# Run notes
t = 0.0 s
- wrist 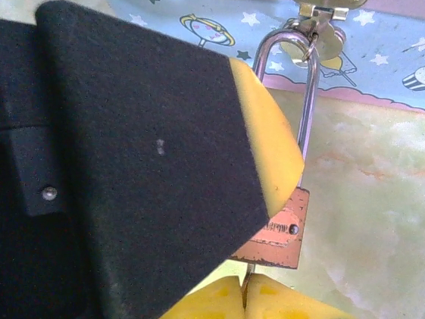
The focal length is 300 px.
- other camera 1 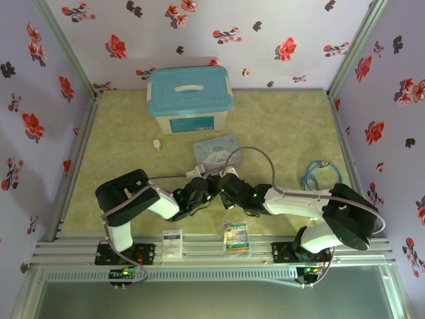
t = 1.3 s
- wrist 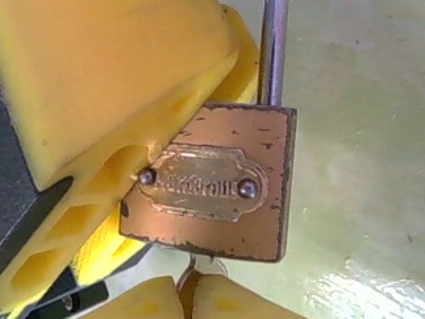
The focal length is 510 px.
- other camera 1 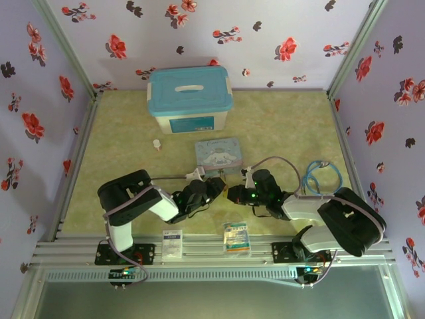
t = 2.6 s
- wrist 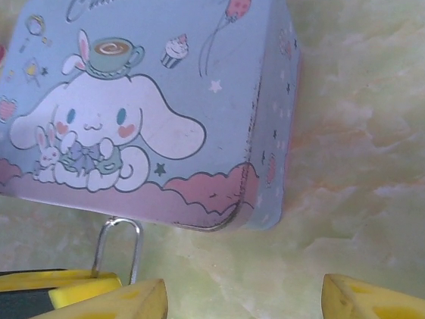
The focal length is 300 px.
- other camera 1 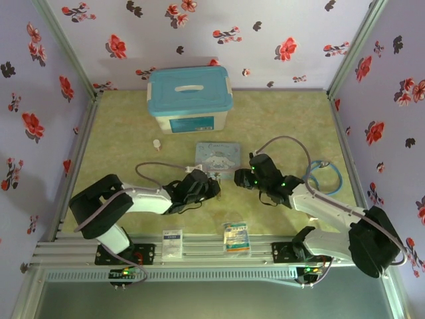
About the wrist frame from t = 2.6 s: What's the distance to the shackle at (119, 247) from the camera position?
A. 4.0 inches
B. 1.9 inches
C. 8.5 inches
C.
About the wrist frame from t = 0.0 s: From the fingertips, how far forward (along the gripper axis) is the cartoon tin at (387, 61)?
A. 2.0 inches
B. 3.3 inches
A.
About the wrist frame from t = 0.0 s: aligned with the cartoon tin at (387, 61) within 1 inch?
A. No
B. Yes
A.
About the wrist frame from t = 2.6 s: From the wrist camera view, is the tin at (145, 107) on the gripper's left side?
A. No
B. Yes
B.
